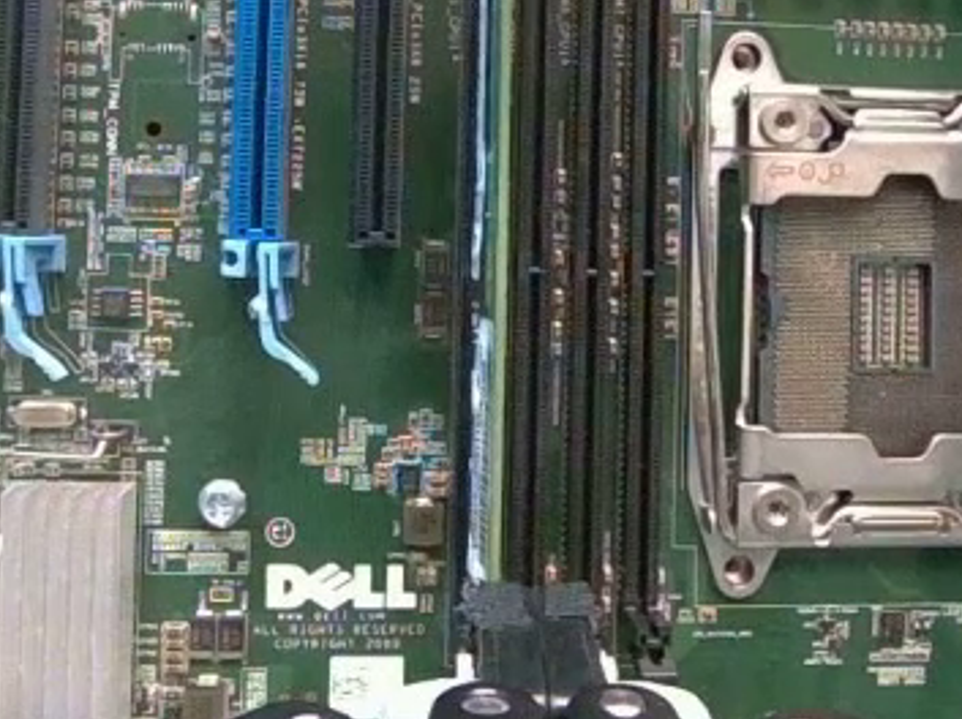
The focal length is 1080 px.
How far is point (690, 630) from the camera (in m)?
0.197
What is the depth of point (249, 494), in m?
0.191
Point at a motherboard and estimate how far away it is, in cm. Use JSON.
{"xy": [336, 96], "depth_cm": 19.5}
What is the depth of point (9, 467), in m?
0.187
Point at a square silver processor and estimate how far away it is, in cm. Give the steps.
Pixel: (900, 412)
Edge pixels: (899, 91), (899, 546)
Size in pixels = 546 − 91 = 455 px
Physical size ≈ 8.4 cm
Distance from the camera = focal length × physical size ÷ size in pixels = 1080 × 8.4 ÷ 455 = 19.9 cm
